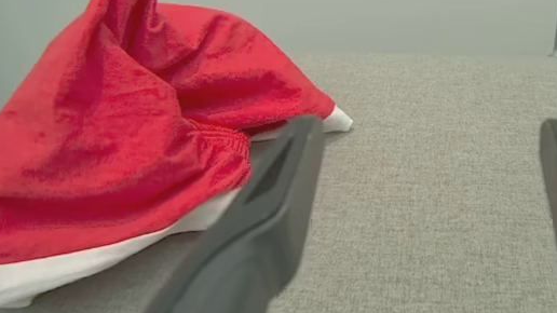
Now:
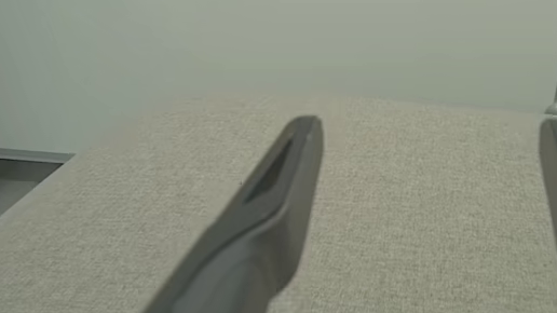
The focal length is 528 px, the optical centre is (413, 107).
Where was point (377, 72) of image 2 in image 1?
[373, 32]
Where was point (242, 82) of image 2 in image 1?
hidden
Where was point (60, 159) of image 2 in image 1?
hidden
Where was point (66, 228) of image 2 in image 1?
hidden
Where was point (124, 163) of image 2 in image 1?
hidden
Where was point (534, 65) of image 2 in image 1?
[532, 13]
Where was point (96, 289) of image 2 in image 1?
hidden
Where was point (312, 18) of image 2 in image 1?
out of view
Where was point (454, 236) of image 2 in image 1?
[449, 172]
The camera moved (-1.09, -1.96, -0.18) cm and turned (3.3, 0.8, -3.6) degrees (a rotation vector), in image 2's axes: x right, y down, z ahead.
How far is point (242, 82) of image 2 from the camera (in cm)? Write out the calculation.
Match in image 1: hidden, so can't triangulate
Depth ≈ 81.9 cm
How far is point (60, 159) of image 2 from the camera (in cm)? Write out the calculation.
Match in image 1: hidden, so can't triangulate
Depth ≈ 90.2 cm
